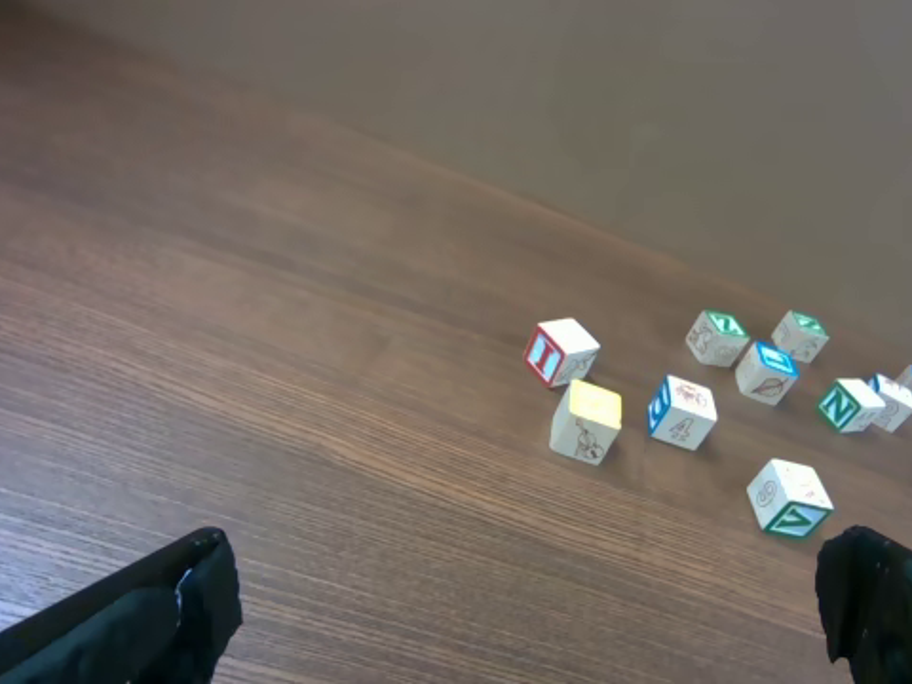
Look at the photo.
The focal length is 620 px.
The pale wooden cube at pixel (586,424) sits twenty-three centimetres from the gripper's fingertips.
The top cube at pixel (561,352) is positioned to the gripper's right.
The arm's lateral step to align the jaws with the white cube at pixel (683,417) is eight centimetres to the right.
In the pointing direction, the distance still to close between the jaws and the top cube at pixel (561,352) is twenty-six centimetres.
